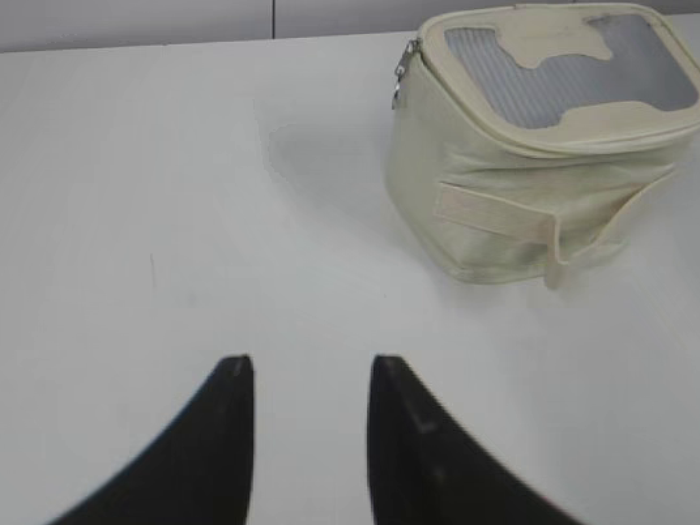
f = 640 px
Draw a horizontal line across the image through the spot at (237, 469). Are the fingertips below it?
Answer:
No.
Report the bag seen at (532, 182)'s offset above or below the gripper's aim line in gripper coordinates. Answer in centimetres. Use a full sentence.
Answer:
The up/down offset of the bag seen at (532, 182) from the tool axis, in the tool frame, is 4.5 centimetres down.
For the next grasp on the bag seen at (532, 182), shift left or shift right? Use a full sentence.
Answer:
Compared with the jaws, the bag seen at (532, 182) is off to the right.
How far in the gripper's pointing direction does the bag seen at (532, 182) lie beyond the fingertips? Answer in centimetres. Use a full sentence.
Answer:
For the fingertips to be even with the bag seen at (532, 182), the arm must advance 29.1 centimetres.
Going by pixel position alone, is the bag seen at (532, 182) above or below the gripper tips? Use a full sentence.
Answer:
The bag seen at (532, 182) appears above the gripper tips in the frame.
